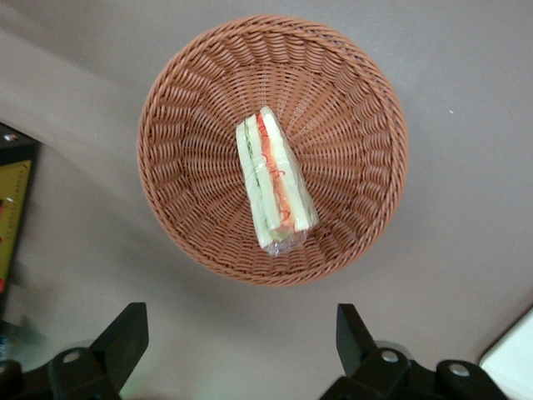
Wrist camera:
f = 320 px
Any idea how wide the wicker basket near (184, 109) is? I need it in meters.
0.289 meters
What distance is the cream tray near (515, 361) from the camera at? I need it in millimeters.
447 millimeters
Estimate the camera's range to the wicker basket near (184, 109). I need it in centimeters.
37.4 centimeters
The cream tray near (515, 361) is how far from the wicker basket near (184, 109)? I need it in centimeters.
55.4 centimeters
